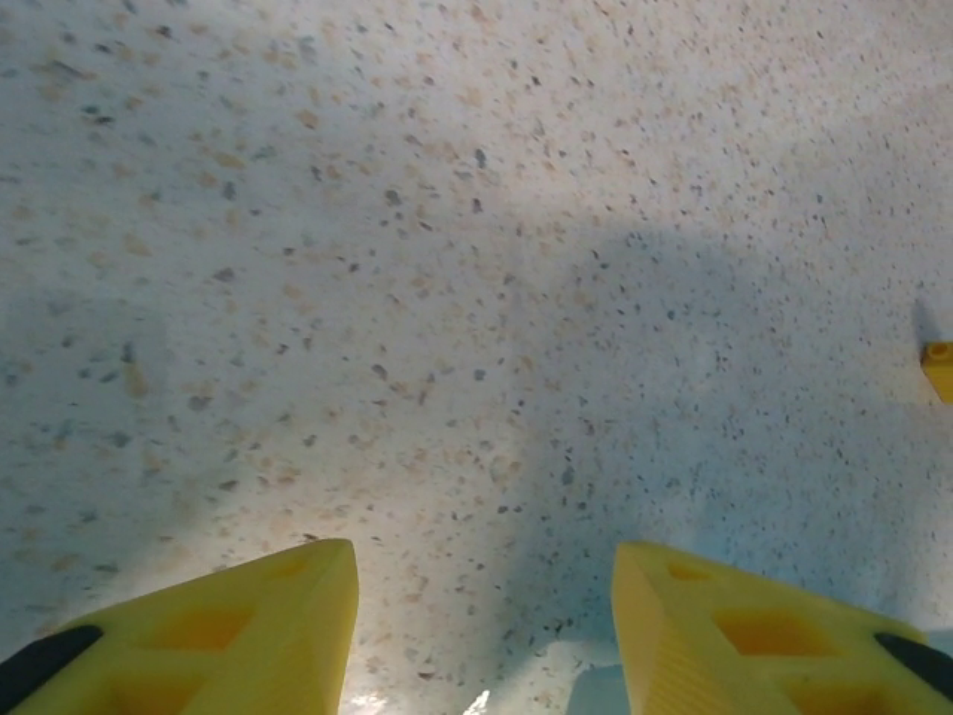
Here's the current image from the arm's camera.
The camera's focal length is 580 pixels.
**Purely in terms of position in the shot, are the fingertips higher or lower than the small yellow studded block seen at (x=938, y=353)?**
lower

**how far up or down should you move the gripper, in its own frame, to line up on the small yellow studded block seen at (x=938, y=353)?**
down by 2.3 in

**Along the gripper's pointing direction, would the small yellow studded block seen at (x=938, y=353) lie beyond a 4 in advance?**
yep

